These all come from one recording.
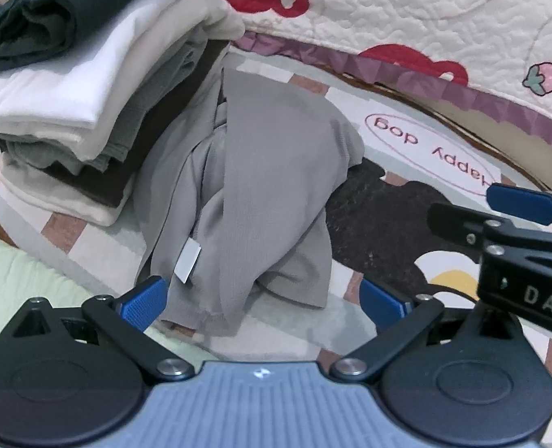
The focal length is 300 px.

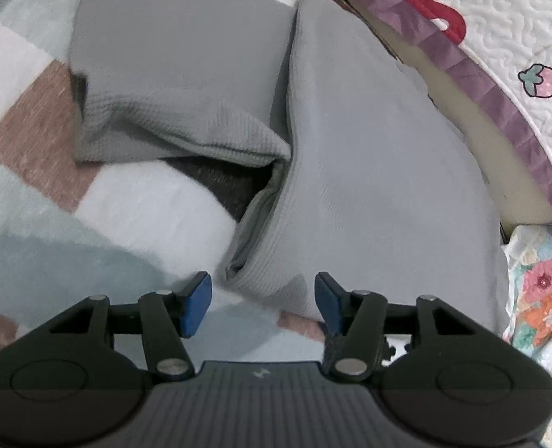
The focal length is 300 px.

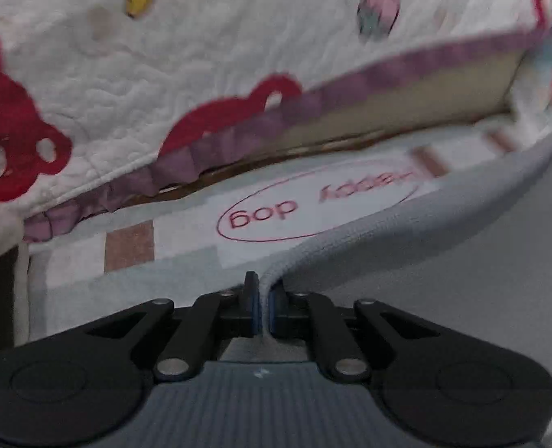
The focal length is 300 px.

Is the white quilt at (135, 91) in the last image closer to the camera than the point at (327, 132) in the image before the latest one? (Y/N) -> N.
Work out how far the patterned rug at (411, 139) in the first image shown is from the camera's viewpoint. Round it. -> Roughly 17 inches.
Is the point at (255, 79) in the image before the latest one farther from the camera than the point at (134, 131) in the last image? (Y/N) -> N.
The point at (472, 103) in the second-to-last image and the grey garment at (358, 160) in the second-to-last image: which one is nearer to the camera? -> The grey garment at (358, 160) in the second-to-last image.
